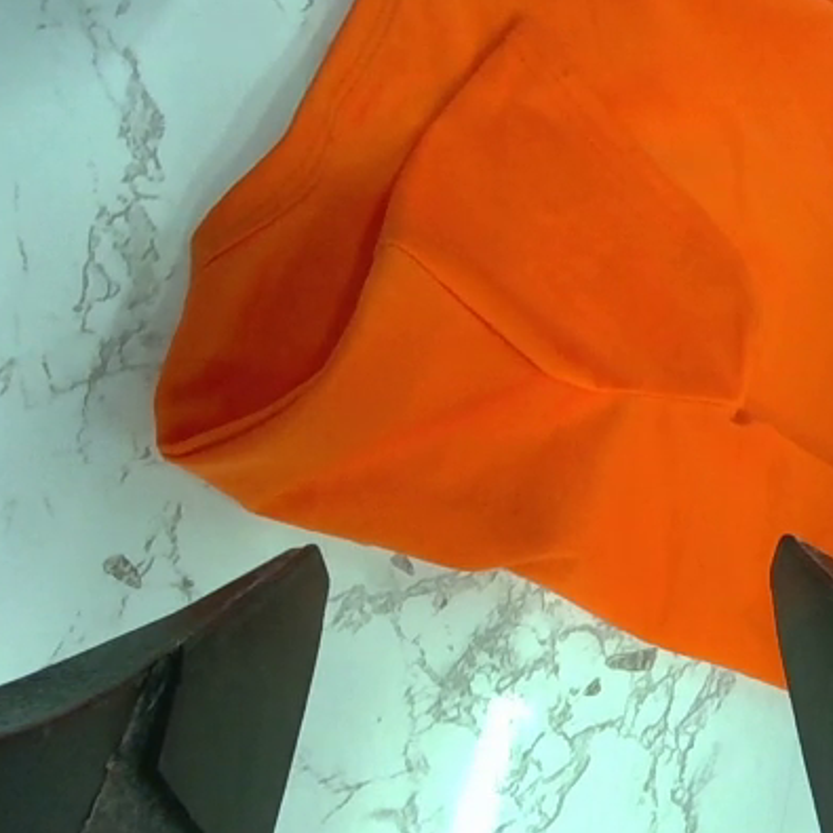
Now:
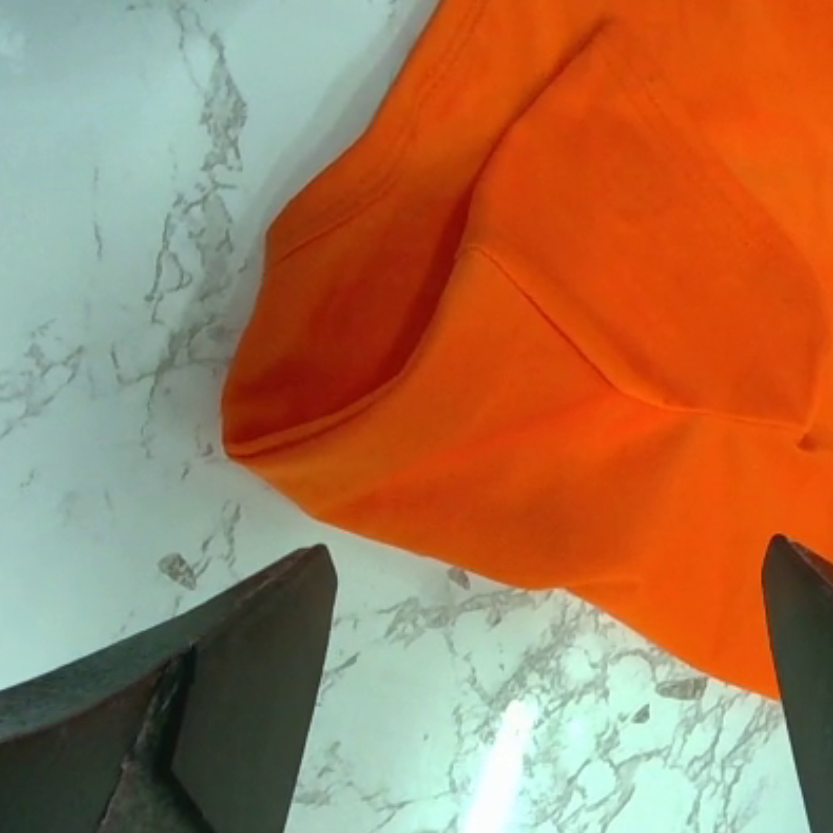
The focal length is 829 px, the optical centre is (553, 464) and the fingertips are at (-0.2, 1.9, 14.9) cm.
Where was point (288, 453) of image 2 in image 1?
[220, 450]
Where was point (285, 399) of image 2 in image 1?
[216, 399]
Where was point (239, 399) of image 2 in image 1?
[171, 402]
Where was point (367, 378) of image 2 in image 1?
[296, 375]
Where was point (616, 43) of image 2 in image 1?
[530, 39]
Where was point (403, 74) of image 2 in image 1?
[319, 79]
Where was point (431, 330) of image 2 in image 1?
[352, 325]
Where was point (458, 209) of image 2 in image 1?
[379, 208]
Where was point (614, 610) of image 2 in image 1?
[559, 588]
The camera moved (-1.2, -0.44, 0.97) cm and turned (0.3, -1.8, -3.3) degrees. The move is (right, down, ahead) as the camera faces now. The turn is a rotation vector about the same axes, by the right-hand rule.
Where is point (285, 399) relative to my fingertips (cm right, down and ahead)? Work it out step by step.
In image 1: (216, 399)
Lens distortion: small
With the camera's turn undone = (216, 399) rotated by (-0.3, 1.8, 3.3) degrees = (250, 386)
Disparity in x = 250 - 285 = -35 px
Pixels from centre = 250 - 553 = -303 px
Depth = (focal length * move right - pixels from centre * move ahead) / disparity = (829 * (-1.2) - (-303) * 0.97) / (-35) = (-994.8 - (-293.91)) / (-35) = -700.89 / (-35) = 20.0 cm
Right of the camera = (x - centre x) * depth / focal length = (285 - 553) * 20.0 / 829 = -6.5 cm
Down from the camera = (y - centre y) * depth / focal length = (399 - 464) * 20.0 / 829 = -1.6 cm
Offset = (right, down, depth) - fingertips = (-6.5, -1.6, 20.0) - (-0.2, 1.9, 14.9) = (-6.3, -3.5, 5.1) cm
Between the fingers? no
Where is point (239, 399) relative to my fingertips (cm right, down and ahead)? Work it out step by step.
In image 1: (171, 402)
Lens distortion: small
With the camera's turn undone = (171, 402) rotated by (-0.3, 1.8, 3.3) degrees = (206, 386)
Disparity in x = 206 - 239 = -33 px
Pixels from centre = 206 - 553 = -347 px
Depth = (focal length * move right - pixels from centre * move ahead) / disparity = (829 * (-1.2) - (-347) * 0.97) / (-33) = (-994.8 - (-336.59)) / (-33) = -658.21 / (-33) = 19.9 cm
Right of the camera = (x - centre x) * depth / focal length = (239 - 553) * 19.9 / 829 = -7.5 cm
Down from the camera = (y - centre y) * depth / focal length = (399 - 464) * 19.9 / 829 = -1.6 cm
Offset = (right, down, depth) - fingertips = (-7.5, -1.6, 19.9) - (-0.2, 1.9, 14.9) = (-7.3, -3.5, 5.0) cm
Between the fingers? no
